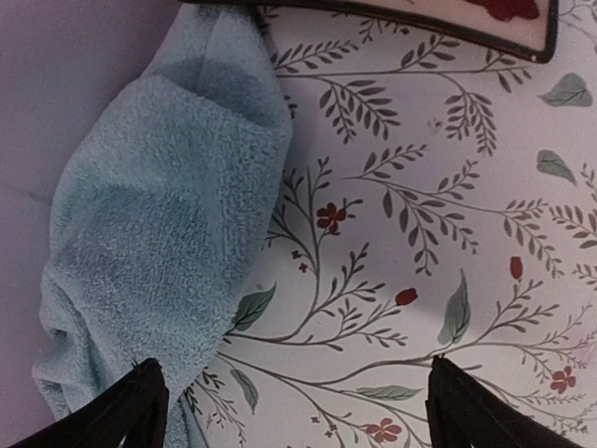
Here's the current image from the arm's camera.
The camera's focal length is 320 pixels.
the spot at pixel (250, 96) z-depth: 0.142 meters
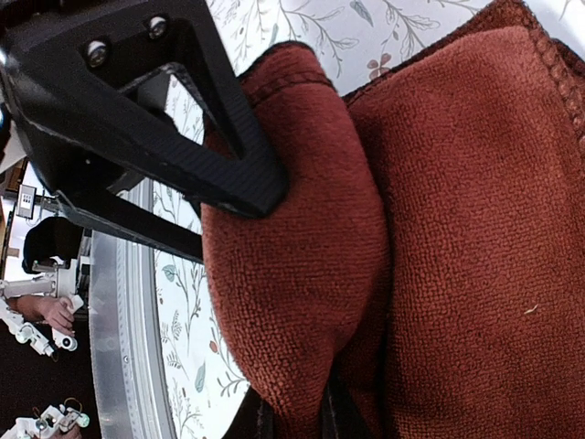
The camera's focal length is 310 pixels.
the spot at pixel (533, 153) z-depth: 0.062 meters
